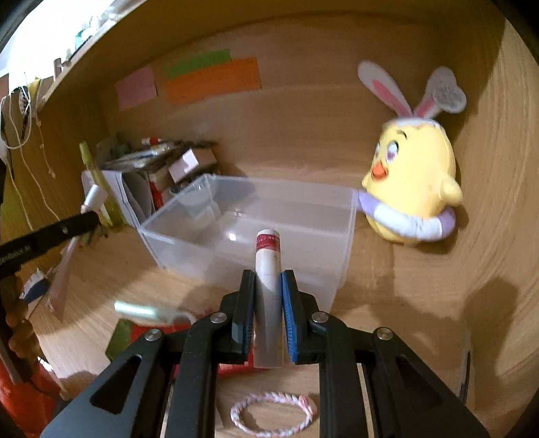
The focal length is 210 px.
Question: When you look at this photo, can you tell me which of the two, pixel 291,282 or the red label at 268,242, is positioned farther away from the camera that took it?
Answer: red label at 268,242

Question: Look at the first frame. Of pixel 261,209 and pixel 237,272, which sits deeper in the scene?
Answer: pixel 261,209

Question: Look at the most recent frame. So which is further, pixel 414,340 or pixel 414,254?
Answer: pixel 414,254

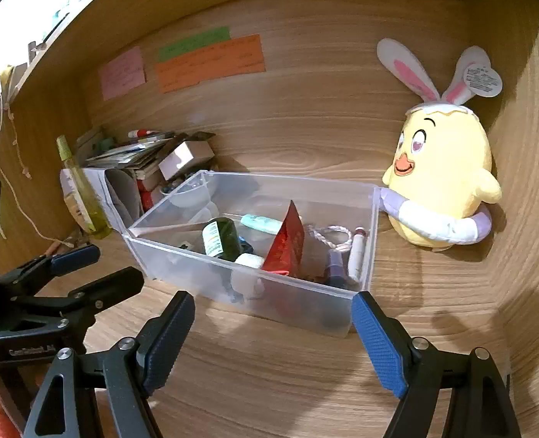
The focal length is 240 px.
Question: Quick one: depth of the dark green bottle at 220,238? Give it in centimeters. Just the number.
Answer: 25.4

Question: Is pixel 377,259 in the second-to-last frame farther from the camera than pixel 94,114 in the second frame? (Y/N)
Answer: N

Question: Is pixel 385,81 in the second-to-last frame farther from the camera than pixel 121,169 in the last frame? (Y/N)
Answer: N

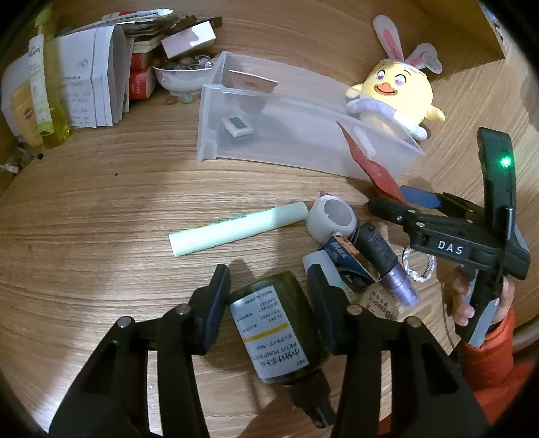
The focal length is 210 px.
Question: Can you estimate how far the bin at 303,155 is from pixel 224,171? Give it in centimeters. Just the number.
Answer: 8.0

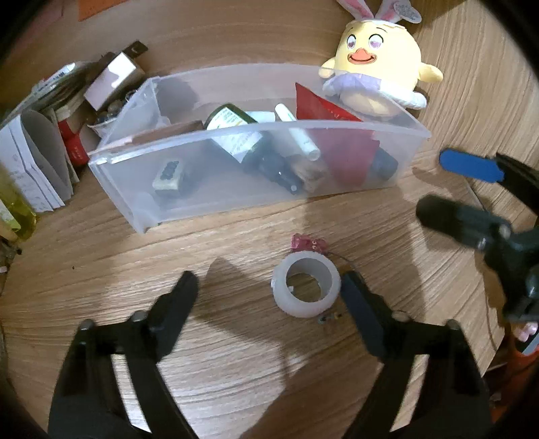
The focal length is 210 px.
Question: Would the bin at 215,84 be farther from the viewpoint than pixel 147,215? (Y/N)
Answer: Y

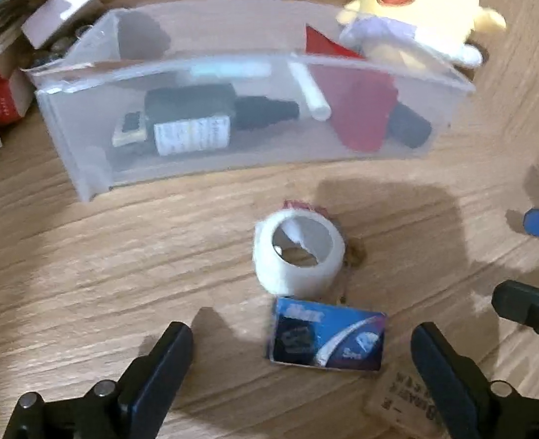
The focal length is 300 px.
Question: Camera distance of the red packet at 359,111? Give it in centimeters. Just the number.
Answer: 16.8

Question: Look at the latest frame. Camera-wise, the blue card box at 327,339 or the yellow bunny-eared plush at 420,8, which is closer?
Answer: blue card box

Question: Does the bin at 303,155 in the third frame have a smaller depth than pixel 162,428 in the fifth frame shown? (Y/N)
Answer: N

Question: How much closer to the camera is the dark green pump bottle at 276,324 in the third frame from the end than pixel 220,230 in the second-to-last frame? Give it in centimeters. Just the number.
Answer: 6.3

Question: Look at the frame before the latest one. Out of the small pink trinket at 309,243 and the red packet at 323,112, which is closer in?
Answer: small pink trinket

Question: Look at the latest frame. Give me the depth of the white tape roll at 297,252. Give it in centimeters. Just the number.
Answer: 15.3

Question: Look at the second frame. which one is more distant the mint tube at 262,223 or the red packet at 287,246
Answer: mint tube

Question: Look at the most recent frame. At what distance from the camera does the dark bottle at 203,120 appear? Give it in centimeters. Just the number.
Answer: 15.0

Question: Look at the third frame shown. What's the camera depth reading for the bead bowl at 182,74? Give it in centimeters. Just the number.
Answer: 20.8

